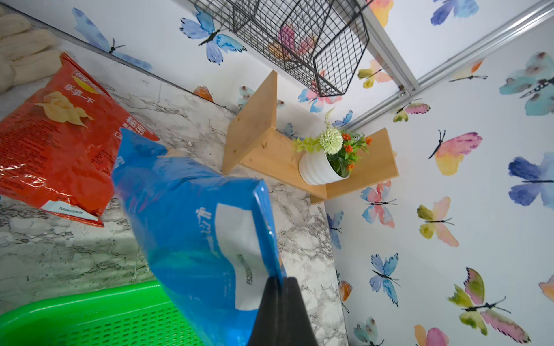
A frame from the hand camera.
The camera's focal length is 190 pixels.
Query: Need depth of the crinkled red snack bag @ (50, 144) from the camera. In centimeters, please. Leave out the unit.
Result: 25.6
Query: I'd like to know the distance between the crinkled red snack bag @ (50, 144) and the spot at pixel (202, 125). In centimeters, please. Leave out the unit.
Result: 29.0
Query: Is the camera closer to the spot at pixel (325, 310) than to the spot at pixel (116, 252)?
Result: no
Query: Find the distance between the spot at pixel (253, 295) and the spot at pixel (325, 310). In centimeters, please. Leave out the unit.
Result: 63.0
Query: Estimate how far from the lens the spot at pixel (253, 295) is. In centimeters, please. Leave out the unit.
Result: 9.1
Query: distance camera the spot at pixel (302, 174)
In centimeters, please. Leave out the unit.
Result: 60.0
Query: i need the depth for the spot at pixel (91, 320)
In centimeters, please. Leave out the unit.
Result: 28.0
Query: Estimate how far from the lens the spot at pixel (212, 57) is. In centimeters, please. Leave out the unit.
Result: 46.9
